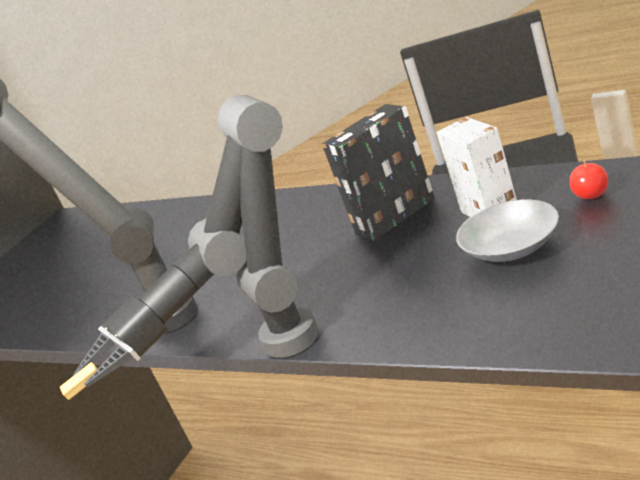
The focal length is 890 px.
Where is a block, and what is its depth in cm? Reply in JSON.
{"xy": [78, 381], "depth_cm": 128.0}
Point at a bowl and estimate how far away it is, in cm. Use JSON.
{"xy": [508, 230], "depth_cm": 148.8}
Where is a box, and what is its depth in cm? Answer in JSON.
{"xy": [379, 171], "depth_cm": 159.9}
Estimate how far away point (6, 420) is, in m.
2.209
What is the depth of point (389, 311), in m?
1.409
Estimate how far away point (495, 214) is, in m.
1.503
